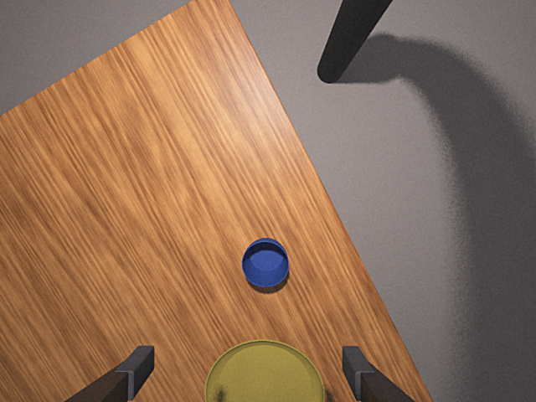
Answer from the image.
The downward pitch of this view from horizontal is 83°.
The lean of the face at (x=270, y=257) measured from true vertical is 90°.
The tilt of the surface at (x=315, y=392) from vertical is 59°.
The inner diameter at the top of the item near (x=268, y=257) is 7cm.
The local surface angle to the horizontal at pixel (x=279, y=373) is 0°.
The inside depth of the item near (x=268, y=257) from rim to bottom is 5cm.
